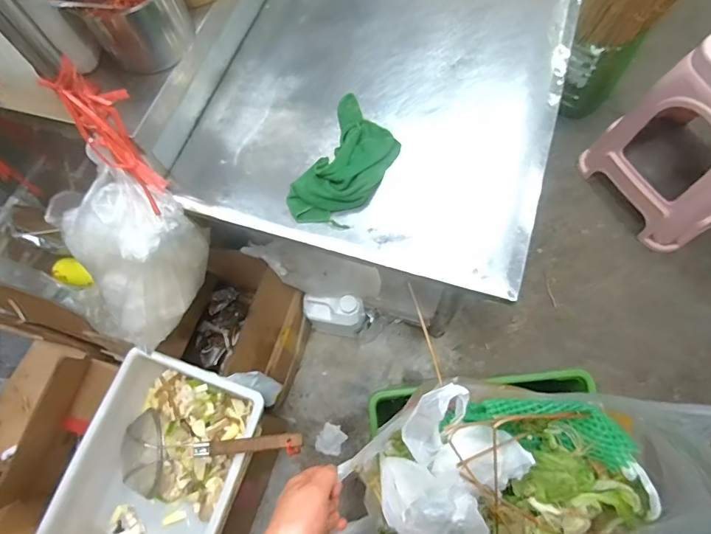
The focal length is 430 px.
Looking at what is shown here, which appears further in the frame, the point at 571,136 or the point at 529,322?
the point at 571,136

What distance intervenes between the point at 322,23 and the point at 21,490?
1.104 metres

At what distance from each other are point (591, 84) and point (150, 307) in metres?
1.457

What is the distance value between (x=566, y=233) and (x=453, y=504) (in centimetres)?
116.0

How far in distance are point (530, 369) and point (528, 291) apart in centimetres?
22.2

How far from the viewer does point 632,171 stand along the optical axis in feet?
4.028

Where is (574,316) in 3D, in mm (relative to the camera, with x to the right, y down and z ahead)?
(626, 140, 1225)

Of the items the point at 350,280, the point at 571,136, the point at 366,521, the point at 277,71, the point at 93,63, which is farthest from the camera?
the point at 571,136

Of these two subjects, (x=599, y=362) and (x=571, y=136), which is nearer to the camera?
(x=599, y=362)

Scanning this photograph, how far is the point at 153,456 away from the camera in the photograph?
2.920 feet

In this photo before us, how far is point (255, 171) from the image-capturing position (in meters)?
0.714

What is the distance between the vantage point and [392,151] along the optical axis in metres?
0.693

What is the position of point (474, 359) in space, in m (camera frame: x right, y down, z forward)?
(0.342, 0.266, 1.234)

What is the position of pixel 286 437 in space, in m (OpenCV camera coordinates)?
(-0.126, 0.313, 0.788)

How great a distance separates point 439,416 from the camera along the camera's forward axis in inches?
21.43

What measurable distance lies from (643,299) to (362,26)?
3.757ft

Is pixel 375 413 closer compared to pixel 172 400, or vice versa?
pixel 375 413

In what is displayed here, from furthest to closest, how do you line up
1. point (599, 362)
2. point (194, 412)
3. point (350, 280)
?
1. point (599, 362)
2. point (350, 280)
3. point (194, 412)

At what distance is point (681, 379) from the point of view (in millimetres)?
1203

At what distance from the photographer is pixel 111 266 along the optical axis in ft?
2.321

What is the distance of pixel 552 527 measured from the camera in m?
0.545

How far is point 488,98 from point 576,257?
822mm

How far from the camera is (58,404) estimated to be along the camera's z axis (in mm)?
954
